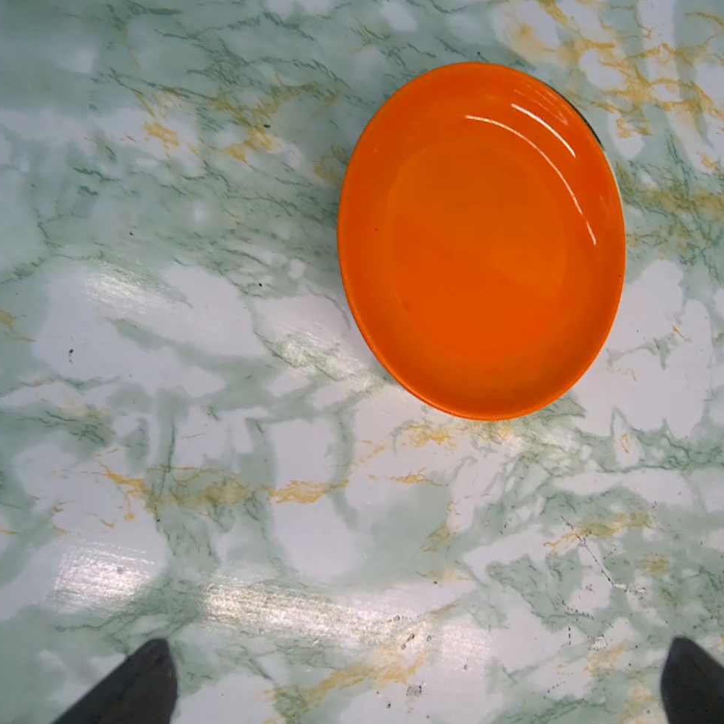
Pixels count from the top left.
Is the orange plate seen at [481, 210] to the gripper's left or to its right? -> Right.
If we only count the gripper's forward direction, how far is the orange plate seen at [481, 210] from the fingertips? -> 201 millimetres.
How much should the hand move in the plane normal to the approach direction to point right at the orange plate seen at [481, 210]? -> 37 millimetres right / 47 millimetres up.
